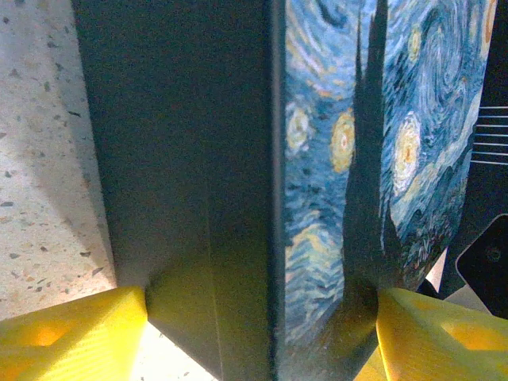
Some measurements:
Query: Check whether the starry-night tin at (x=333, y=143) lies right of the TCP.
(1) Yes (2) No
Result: 1
